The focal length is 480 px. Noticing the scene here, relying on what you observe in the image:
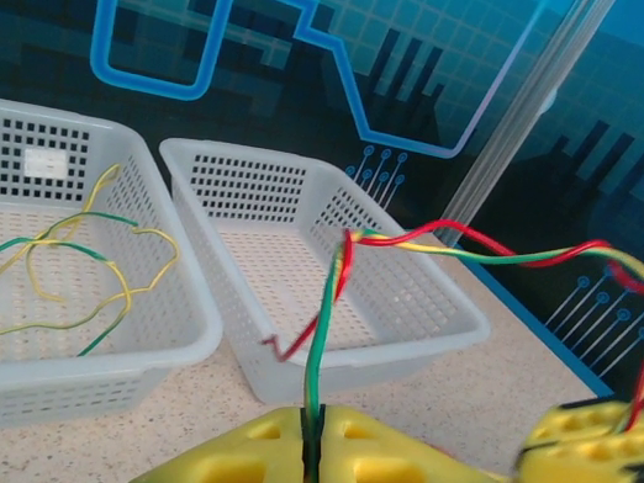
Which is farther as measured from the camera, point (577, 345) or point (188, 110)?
point (577, 345)

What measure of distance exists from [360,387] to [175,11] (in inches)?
17.22

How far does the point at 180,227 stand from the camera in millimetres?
407

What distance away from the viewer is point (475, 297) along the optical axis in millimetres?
763

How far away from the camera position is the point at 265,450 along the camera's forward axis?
72 millimetres

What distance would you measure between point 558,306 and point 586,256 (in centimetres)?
9.1

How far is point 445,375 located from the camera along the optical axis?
0.565m

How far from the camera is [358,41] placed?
0.633 m

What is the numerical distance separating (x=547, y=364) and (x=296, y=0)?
1.912ft

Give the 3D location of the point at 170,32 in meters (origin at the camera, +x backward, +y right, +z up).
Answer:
(-0.516, -0.162, 0.224)

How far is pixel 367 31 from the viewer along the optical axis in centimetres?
63.0

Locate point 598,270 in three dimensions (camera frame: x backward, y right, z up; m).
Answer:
(-0.738, 0.421, -0.045)

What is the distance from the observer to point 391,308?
0.564 m

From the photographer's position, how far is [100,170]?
525mm

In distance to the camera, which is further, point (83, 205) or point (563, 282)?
point (563, 282)

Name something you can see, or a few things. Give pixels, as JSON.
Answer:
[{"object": "yellow-green cable", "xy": [322, 323]}]

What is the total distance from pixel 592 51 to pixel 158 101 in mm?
657

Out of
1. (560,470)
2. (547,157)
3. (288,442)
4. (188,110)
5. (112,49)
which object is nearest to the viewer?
(288,442)
